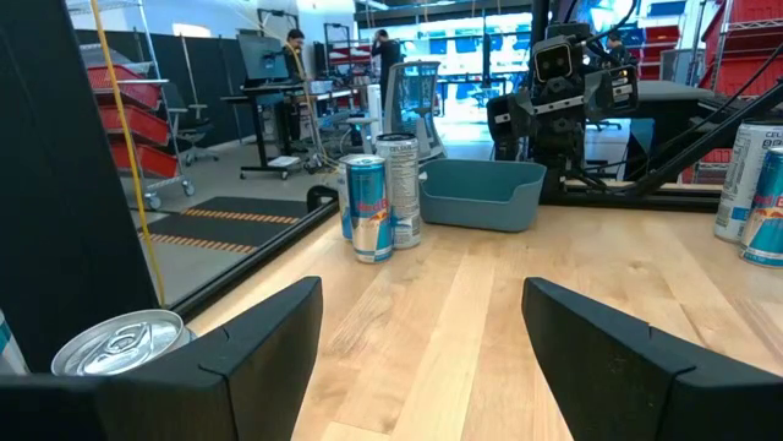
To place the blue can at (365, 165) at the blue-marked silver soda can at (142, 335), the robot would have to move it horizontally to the left in the image.
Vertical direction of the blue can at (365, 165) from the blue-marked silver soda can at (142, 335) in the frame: up
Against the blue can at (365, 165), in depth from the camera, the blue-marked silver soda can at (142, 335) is closer.
